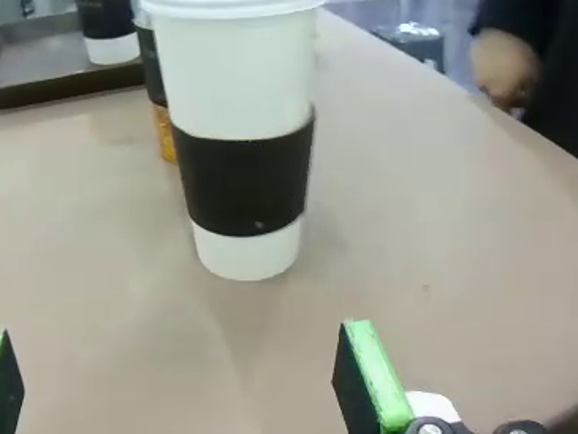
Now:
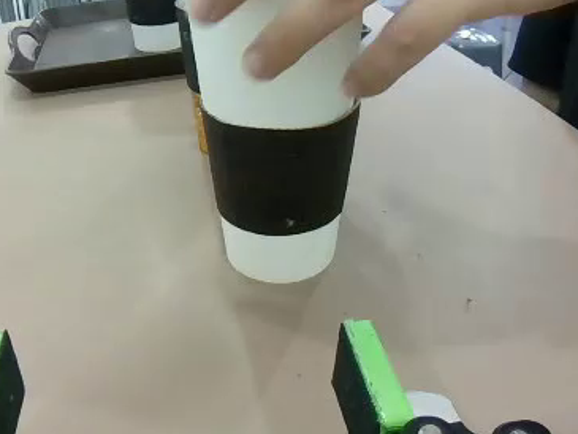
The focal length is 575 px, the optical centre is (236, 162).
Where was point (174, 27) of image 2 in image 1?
[130, 41]
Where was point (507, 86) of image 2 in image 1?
[450, 83]
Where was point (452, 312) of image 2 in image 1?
[411, 298]
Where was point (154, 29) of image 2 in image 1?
[107, 42]
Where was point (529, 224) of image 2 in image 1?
[478, 212]
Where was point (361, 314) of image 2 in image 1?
[328, 304]
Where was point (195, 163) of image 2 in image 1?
[159, 172]
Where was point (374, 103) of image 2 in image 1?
[325, 105]
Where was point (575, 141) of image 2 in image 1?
[519, 132]
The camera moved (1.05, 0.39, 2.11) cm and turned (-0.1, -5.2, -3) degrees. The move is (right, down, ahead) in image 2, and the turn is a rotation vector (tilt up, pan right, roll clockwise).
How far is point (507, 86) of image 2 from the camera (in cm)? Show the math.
Match in image 1: (450, 83)
Lens distortion: too large to triangulate
Depth by eye ≈ 51.2 cm
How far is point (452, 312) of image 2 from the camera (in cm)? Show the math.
Match in image 1: (411, 298)
Lens distortion: too large to triangulate
Depth by eye ≈ 26.3 cm
